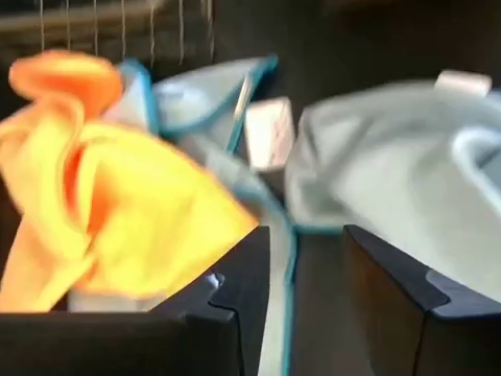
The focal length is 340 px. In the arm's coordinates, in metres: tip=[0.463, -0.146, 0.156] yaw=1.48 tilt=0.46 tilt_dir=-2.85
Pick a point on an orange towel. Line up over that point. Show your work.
Orange towel: pixel (134, 219)
Going straight down, the gripper lands at: (332, 226)
Offset right in the image ~ -0.130 m
Offset up in the image ~ 0.005 m
Image right, in the arm's axes = (cos(yaw), sin(yaw)) = (cos(1.48), sin(1.48)) = (0.091, 0.996)
Image up, in the arm's axes = (-sin(yaw), cos(yaw)) = (-0.996, 0.091)
Move = offset right * image right + offset up * image up = -0.130 * (0.091, 0.996) + 0.005 * (-0.996, 0.091) = (-0.017, -0.129) m
Goal = tip + move = (0.463, -0.146) + (-0.017, -0.129) = (0.446, -0.275) m
Distance to move = sqrt((-0.017)**2 + (-0.129)**2) = 0.130 m
Lined up before the move (within 0.02 m)? 0.130 >= 0.02, so no
